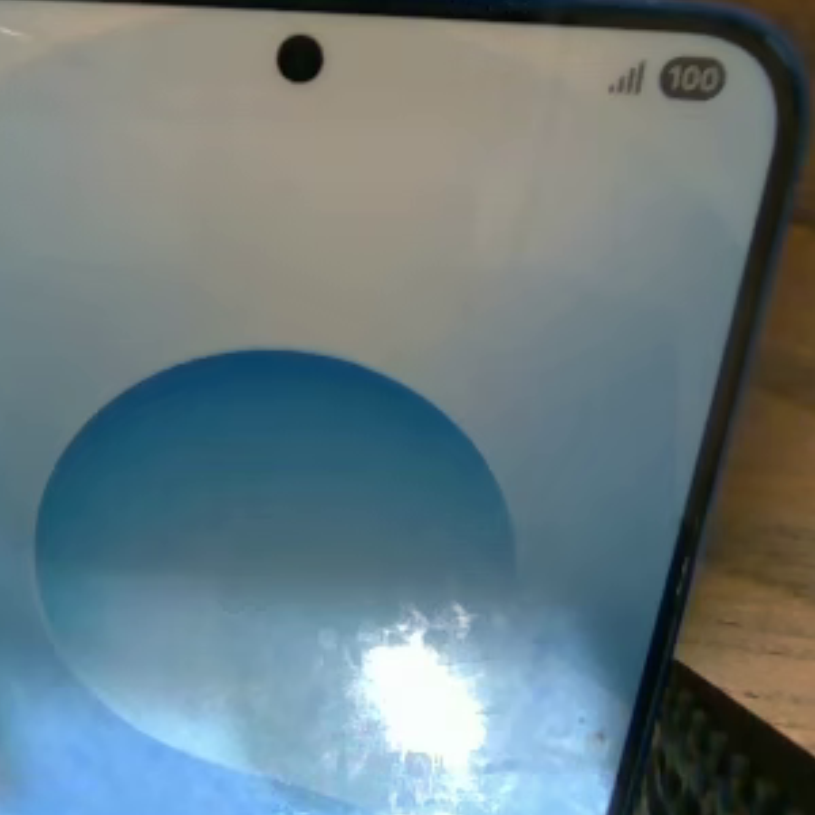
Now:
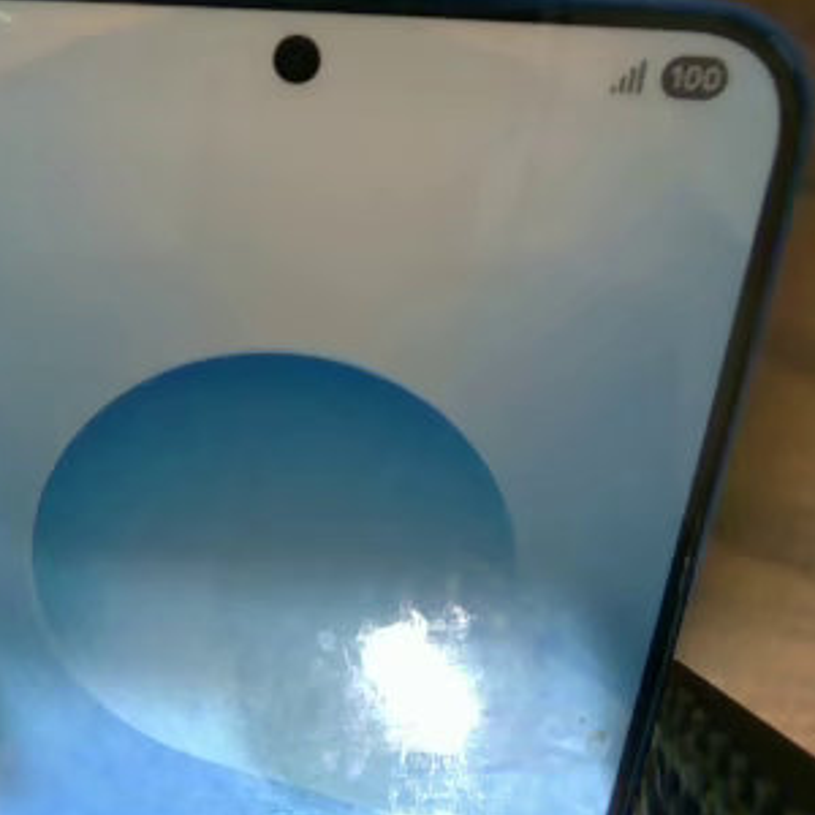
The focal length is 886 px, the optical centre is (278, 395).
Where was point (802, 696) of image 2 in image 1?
[792, 714]
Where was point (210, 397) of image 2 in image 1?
moved
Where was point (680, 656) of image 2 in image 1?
on the gripper
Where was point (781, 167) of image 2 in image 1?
on the gripper
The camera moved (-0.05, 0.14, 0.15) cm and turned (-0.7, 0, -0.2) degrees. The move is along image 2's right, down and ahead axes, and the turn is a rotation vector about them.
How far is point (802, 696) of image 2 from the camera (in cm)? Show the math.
Same point in image 1: (792, 714)
Lens distortion: small
With the camera's turn undone = (792, 714) rotated by (0.7, 0, 0.2) degrees = (789, 704)
Disparity in x = 789 - 802 = -13 px
Pixels from centre = 789 - 278 = 511 px
Depth = (focal length * move right - pixels from centre * move ahead) / disparity = (886 * (-0.05) - 511 * 0.15) / (-13) = (-44.3 - 76.65) / (-13) = -120.95 / (-13) = 9.3 cm
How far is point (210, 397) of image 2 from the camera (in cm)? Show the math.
Same point in image 1: it moved, so can't triangulate
Depth by eye: about 7.7 cm
